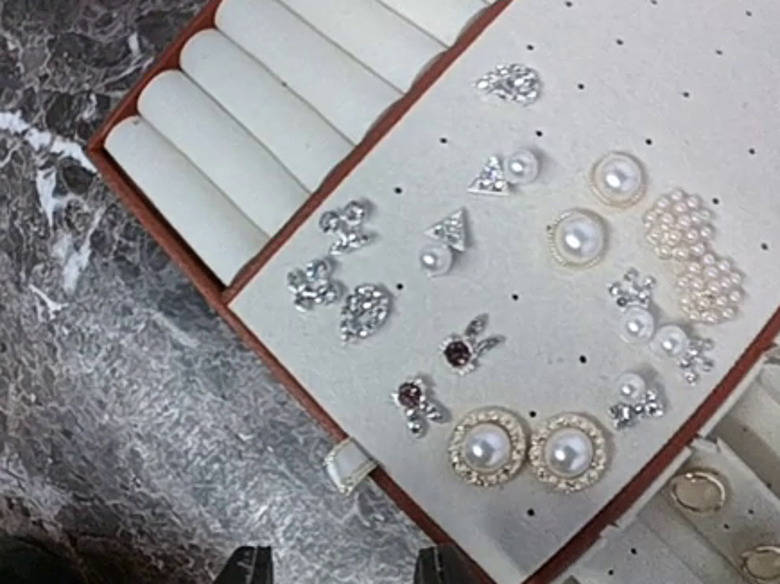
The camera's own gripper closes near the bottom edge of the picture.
Q: What's the left-right and up-down distance between where the gripper is pointing and the jewelry box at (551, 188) (cm)?
A: Right 4.2 centimeters; up 4.9 centimeters
Q: Robot, how far forward along the gripper's axis is the jewelry box from your fingertips (cm)?
A: 5.2 centimeters
